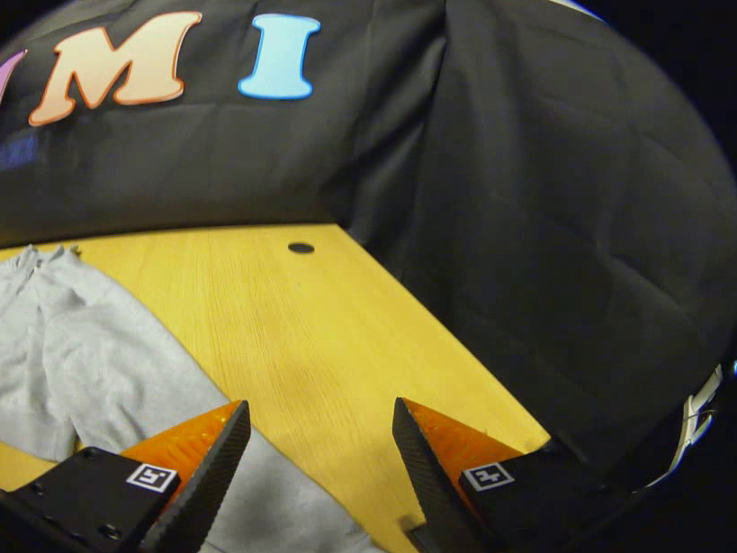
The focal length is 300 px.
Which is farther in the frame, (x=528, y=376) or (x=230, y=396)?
(x=528, y=376)

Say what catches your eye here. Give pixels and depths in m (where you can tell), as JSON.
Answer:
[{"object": "soft grey knit garment", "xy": [45, 358]}, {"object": "black cloth wall", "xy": [557, 222], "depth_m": 0.513}]

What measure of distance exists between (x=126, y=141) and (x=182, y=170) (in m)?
0.16

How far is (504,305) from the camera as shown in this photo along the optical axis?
25.38 inches

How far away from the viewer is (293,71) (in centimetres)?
49.2

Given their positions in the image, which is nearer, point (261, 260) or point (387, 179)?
point (261, 260)

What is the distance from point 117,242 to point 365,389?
1.992 ft

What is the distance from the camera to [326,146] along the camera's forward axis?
25.15 inches

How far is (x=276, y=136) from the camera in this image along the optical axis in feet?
1.85

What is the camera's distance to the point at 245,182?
58.4 cm

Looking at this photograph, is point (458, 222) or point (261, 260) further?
point (458, 222)

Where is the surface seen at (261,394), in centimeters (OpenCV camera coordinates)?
(-10.6, 13.9, 25.8)

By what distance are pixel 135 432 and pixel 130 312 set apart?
18.5 cm

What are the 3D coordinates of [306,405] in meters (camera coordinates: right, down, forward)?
(-0.059, 0.149, 0.261)

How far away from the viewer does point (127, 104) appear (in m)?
0.33

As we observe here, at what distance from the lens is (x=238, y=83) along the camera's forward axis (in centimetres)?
44.5

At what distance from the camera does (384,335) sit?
1.299ft

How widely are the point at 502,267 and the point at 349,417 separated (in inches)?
21.34
